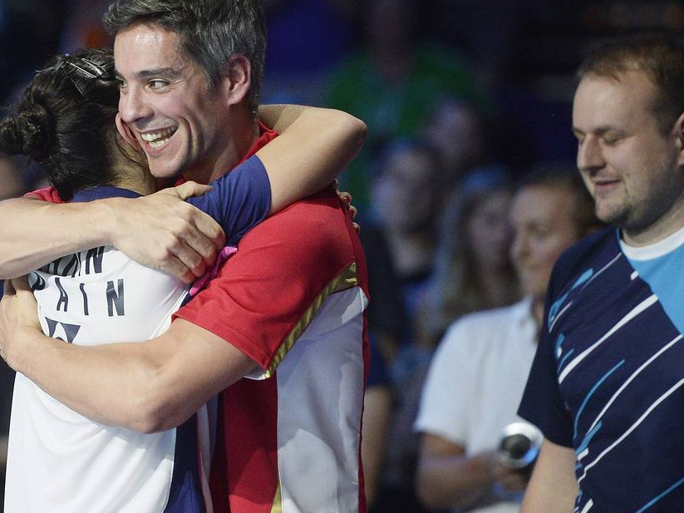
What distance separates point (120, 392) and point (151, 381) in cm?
6

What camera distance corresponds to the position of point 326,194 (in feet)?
16.5

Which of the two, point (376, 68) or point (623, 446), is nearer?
point (623, 446)

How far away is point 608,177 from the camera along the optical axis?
5453mm

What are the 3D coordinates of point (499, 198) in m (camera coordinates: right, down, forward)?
(0.67, -0.25, 11.28)

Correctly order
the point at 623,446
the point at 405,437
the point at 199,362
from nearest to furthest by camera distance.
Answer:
the point at 199,362 → the point at 623,446 → the point at 405,437

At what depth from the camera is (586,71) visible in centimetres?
561

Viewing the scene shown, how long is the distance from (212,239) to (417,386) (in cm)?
568

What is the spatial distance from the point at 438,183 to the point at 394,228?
305 mm

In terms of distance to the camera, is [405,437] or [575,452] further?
[405,437]

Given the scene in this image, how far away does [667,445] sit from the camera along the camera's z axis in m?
5.04

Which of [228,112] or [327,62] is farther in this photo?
[327,62]

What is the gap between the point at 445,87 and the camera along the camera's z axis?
15183mm

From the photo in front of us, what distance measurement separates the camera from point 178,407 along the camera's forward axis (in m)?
4.34

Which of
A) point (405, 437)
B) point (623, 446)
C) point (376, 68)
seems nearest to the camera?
point (623, 446)

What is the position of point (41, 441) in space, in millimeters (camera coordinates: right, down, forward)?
(-523, 321, 4633)

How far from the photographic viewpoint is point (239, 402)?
475cm

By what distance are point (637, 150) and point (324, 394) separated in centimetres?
97

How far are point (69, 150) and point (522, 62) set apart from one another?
1229cm

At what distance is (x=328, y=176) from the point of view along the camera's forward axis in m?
4.93

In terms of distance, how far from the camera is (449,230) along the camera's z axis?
454 inches

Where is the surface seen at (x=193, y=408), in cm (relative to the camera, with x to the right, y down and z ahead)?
(-25, 25, 440)

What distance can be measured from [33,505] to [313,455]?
508mm
